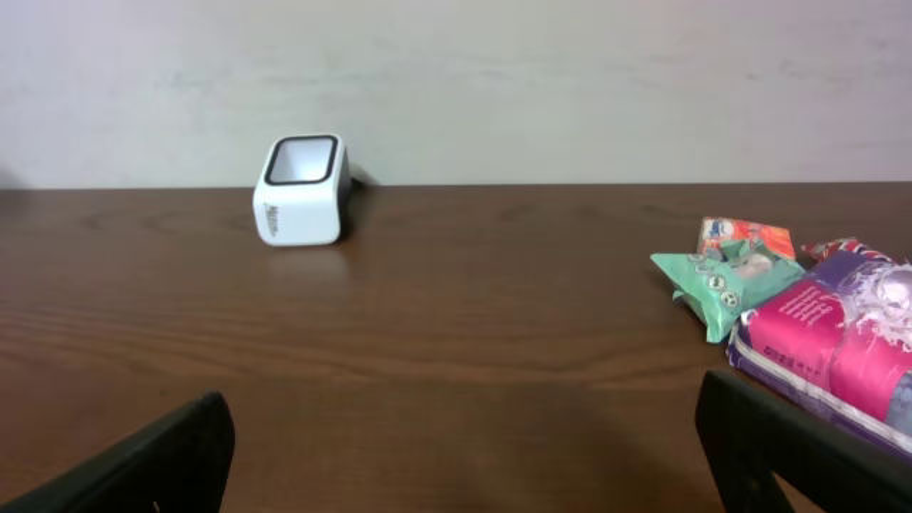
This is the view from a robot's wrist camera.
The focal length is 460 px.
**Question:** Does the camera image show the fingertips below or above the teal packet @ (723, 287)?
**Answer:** below

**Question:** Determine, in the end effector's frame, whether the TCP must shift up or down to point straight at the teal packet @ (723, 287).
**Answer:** down

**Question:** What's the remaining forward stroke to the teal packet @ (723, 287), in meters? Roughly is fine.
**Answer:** 0.23 meters

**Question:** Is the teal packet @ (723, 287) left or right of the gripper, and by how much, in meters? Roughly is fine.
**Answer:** right by 0.20 meters

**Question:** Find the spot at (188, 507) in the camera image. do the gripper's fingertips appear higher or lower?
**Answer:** higher

